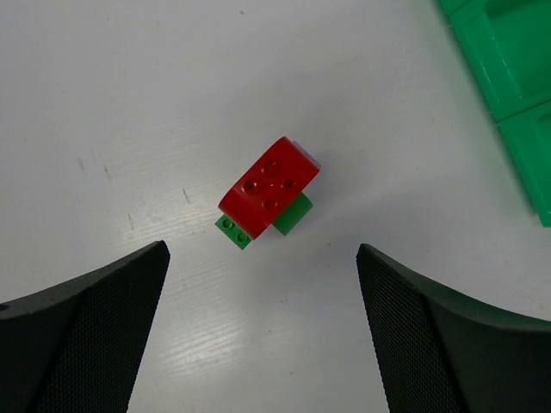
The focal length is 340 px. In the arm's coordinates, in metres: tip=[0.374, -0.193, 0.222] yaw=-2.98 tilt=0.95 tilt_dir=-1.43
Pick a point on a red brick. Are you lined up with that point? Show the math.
Red brick: at (269, 186)
Where the gripper would land if it went straight down: (264, 238)
Error right in the image ≈ 0.003 m
Error up in the image ≈ 0.034 m
Image right, in the arm's axes = (cos(yaw), sin(yaw)) = (cos(-2.98), sin(-2.98)) = (-0.987, -0.161)
Image up, in the arm's axes = (-sin(yaw), cos(yaw)) = (0.161, -0.987)
Move = error right × image right + error up × image up = 0.003 × (-0.987, -0.161) + 0.034 × (0.161, -0.987) = (0.003, -0.034) m
Target = tip + move = (0.374, -0.193) + (0.003, -0.034) = (0.377, -0.227) m
Distance to move = √(0.003² + (-0.034)²) = 0.034 m
Lined up (within 0.02 m)? 0.034 ≥ 0.02, so no
